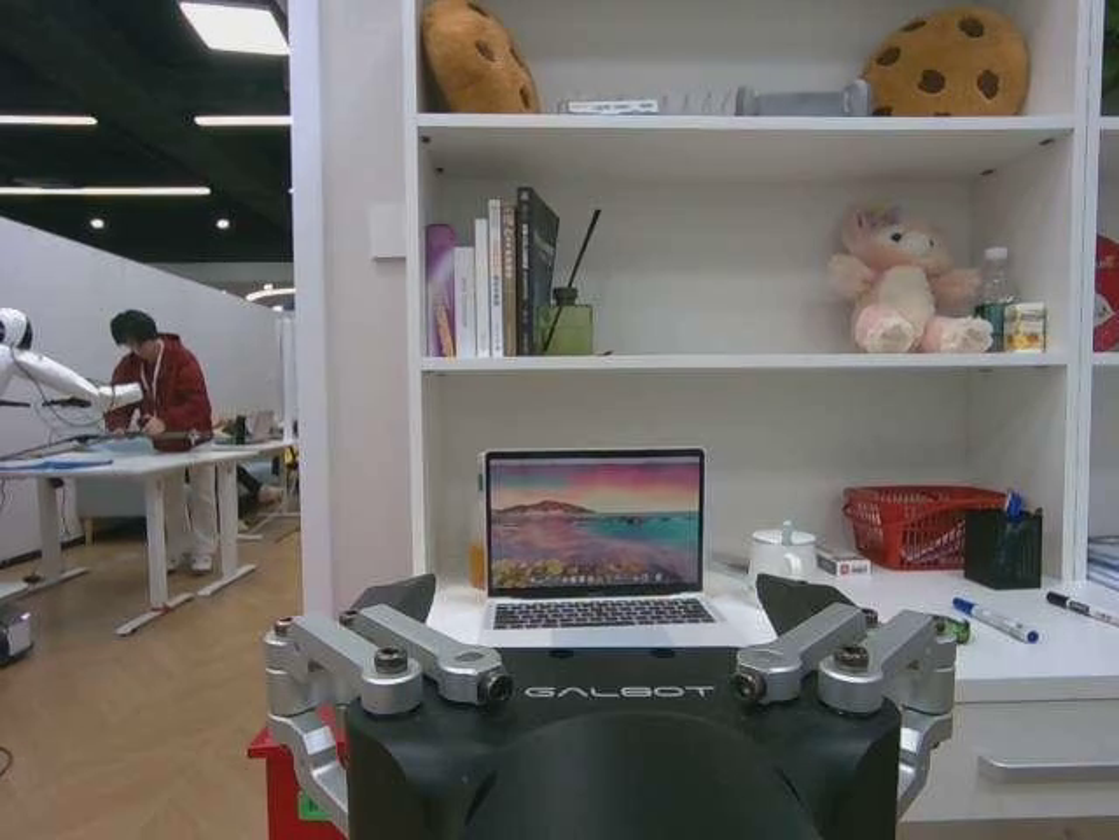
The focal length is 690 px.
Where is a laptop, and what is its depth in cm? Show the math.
Location: (595, 541)
Edge pixels: (486, 547), (703, 547)
Span in pixels = 703 - 486 = 217 px
Actual span ≈ 30.0 cm
Depth = focal length · actual span / span in pixels = 690 · 30.0 / 217 = 95.4 cm
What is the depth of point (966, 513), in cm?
109.4
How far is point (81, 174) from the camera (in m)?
5.442
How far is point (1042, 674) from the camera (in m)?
0.705
